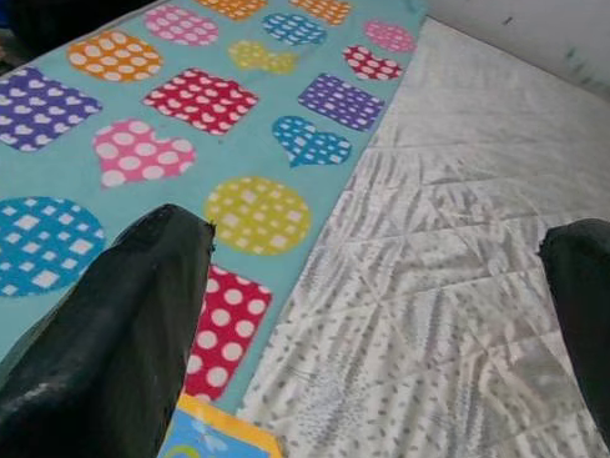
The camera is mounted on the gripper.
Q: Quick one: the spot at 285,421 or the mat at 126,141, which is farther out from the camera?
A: The mat at 126,141.
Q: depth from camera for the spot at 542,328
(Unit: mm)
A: 624 mm.
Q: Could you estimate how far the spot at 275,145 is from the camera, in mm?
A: 730 mm.
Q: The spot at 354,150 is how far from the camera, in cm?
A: 77.8 cm.
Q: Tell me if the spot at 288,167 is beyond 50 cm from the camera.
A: Yes.
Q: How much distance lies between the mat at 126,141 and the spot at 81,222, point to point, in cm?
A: 14.5 cm.
